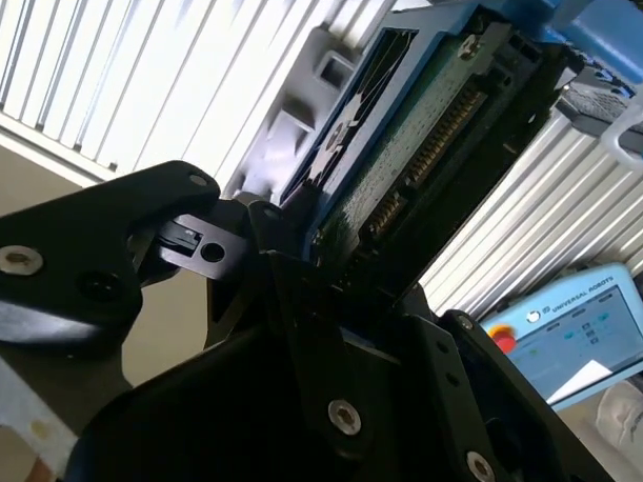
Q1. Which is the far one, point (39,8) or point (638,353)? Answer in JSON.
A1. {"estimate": "point (638,353)"}

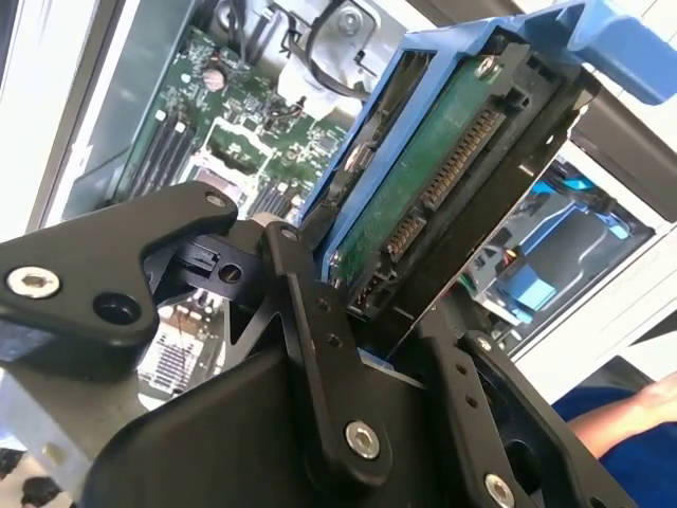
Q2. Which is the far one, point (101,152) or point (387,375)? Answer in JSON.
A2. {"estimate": "point (101,152)"}

